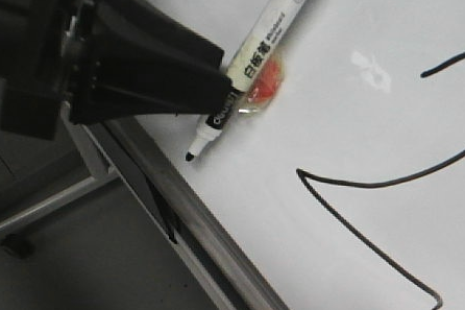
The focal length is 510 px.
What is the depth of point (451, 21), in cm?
23.6
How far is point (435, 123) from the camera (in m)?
0.244
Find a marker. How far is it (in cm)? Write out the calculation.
Pixel: (277, 5)
Endpoints: (231, 63), (254, 78)
Span in the image = sqrt((254 - 231)^2 + (78 - 63)^2) = 27 px
Actual span: about 1.5 cm
Depth = focal length * actual span / span in the image = 510 * 1.5 / 27 = 28.3 cm
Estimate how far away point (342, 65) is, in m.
0.269
